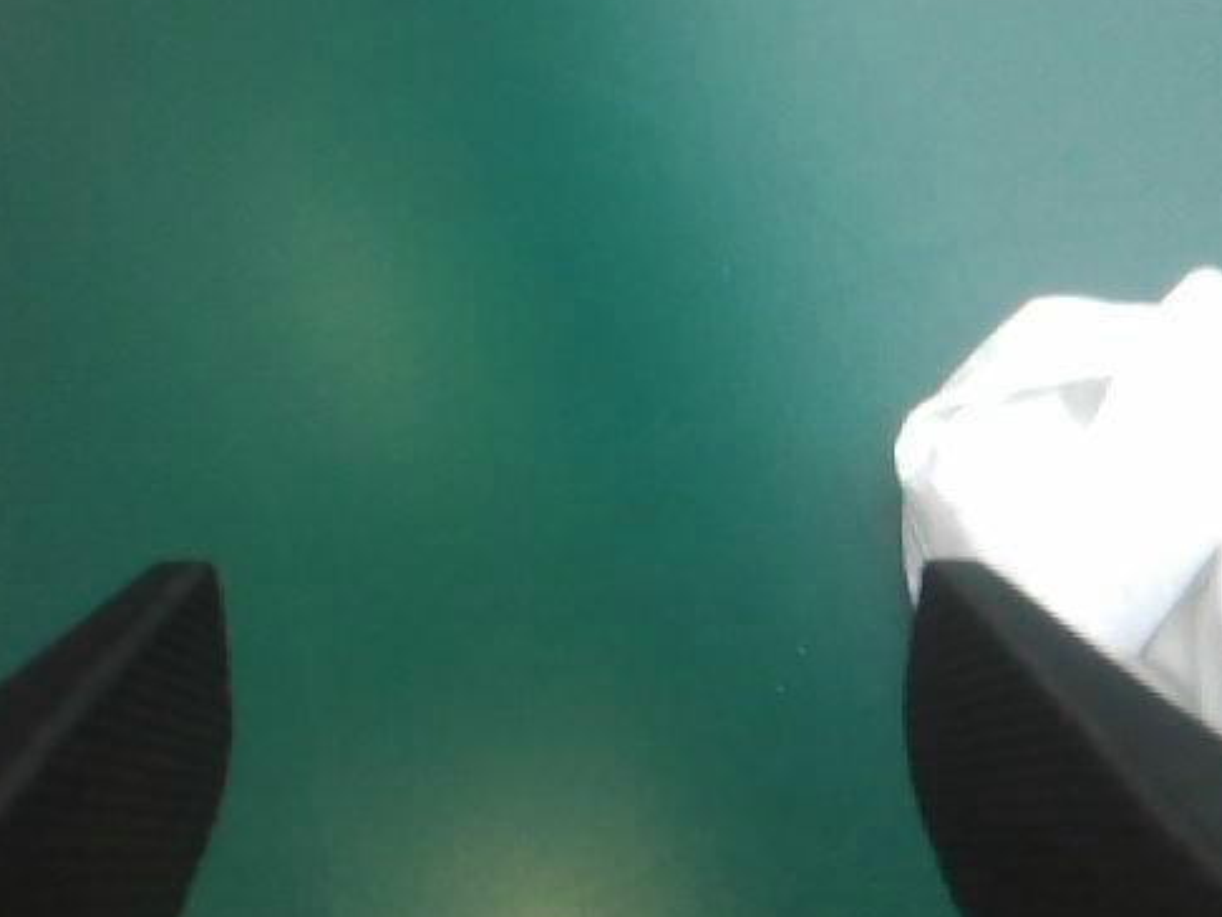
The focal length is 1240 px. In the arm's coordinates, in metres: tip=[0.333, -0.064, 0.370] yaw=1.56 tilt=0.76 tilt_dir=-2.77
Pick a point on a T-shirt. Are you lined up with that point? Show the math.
T-shirt: at (1180, 510)
Going straight down, the gripper lands at: (898, 707)
Error right in the picture ≈ 0.083 m
Error up in the picture ≈ 0.049 m
Picture right, in the arm's axes = (cos(yaw), sin(yaw)) = (cos(1.56), sin(1.56)) = (0.011, 1.000)
Picture up, in the arm's axes = (-sin(yaw), cos(yaw)) = (-1.000, 0.011)
Move = error right × picture right + error up × picture up = 0.083 × (0.011, 1.000) + 0.049 × (-1.000, 0.011) = (-0.048, 0.084) m
Target = tip + move = (0.333, -0.064) + (-0.048, 0.084) = (0.285, 0.020) m
Distance to move = √((-0.048)² + 0.084²) = 0.097 m
Lined up (within 0.02 m)? 0.097 ≥ 0.02, so no
